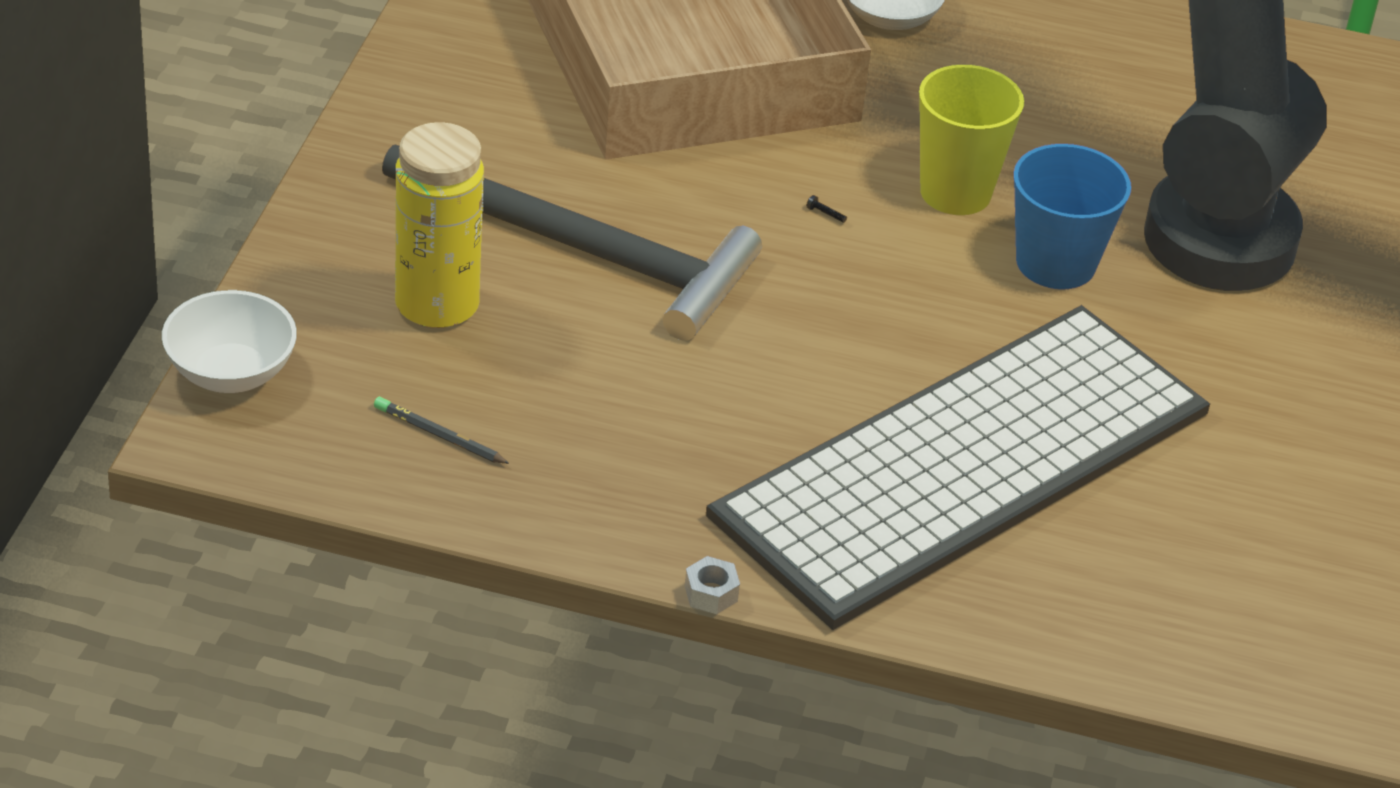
Operator: How far from pixel column 29, row 644 is the bolt @ column 824, row 208? Round it.
Robot: Somewhere around 0.9 metres.
Operator: What depth would a depth sensor at the camera report for the bolt @ column 824, row 208? Round it.
Robot: 2.3 metres.
Operator: what is distance of the keyboard @ column 955, row 465 to the camera
Round it.
Robot: Maybe 2.1 metres.
Operator: Judge whether the hammer @ column 628, row 250 lies more than 1 metre away from the camera.
Robot: Yes.
Operator: Find how much deeper pixel column 816, row 75 is than pixel column 625, row 616 in this image. Round it.
Robot: Looks like 0.3 metres.
Operator: is the camera less than 1 metre away from the cup @ column 965, row 135
Robot: No.
Operator: distance from camera to pixel column 29, row 644? Round it.
Robot: Estimated at 2.8 metres.
